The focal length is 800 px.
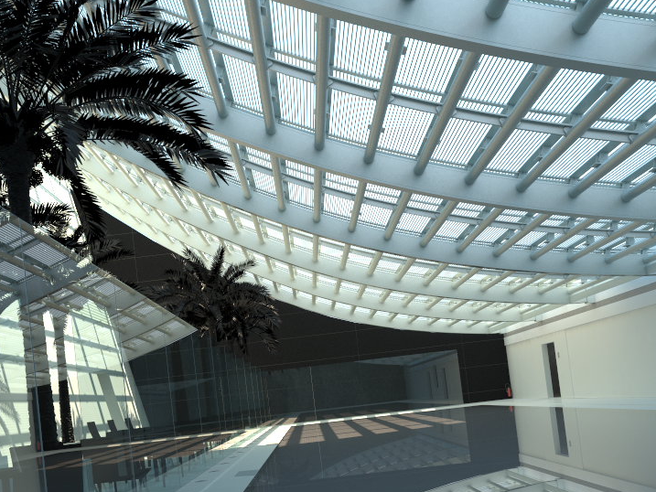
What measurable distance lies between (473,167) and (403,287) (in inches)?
510

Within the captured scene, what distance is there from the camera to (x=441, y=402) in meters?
37.7

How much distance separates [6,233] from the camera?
561 centimetres

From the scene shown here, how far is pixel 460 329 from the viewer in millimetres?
39133

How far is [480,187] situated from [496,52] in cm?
604

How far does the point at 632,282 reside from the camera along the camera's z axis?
79.2 feet

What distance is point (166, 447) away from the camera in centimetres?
1041

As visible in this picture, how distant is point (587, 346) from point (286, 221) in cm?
1309

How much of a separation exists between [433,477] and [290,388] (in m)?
28.7

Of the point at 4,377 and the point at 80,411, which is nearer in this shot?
the point at 4,377

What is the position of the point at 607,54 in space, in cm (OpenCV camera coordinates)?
(304, -205, 930)

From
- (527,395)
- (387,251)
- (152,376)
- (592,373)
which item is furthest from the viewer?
(527,395)

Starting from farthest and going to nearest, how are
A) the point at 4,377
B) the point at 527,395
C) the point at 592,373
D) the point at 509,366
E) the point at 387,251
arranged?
the point at 509,366 → the point at 527,395 → the point at 592,373 → the point at 387,251 → the point at 4,377

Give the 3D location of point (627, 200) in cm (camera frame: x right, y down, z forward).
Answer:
(546, -78, 1520)

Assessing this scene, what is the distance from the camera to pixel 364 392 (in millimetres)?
37691

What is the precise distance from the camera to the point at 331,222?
70.0 feet

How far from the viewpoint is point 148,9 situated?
885 centimetres

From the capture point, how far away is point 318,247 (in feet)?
82.4

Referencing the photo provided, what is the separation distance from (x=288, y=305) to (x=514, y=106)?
28.7 metres

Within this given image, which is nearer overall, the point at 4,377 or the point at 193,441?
the point at 4,377

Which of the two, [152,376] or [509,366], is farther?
[509,366]

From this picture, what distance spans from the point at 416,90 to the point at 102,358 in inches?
272

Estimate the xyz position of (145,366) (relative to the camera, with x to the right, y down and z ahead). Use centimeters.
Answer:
(-228, 150, 979)
